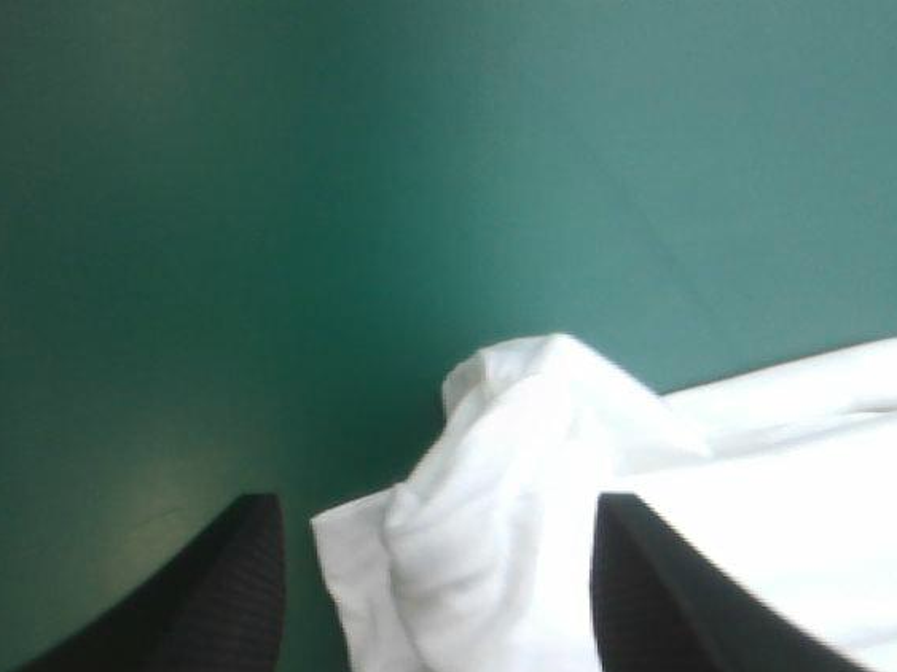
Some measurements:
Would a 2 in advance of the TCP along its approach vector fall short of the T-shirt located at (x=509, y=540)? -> Yes.
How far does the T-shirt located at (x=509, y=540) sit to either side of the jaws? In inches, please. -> Right by 0.8 in.
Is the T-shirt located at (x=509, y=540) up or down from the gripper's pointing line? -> Down.
